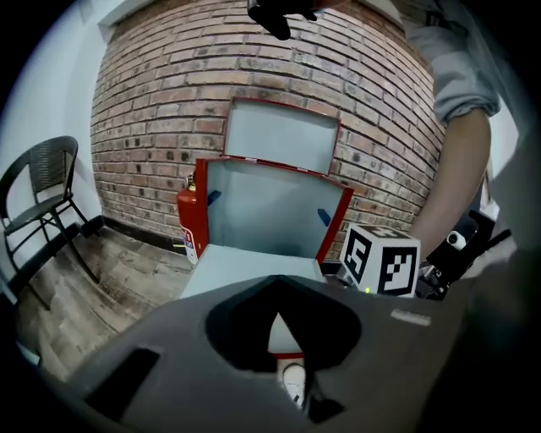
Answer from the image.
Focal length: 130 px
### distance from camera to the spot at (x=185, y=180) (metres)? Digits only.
0.443

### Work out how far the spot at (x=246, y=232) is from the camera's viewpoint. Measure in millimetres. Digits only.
505

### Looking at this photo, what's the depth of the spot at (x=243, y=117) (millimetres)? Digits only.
353

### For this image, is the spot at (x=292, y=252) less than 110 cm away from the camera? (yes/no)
yes

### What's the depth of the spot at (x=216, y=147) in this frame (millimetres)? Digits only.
394

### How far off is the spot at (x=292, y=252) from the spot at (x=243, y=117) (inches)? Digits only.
21.9

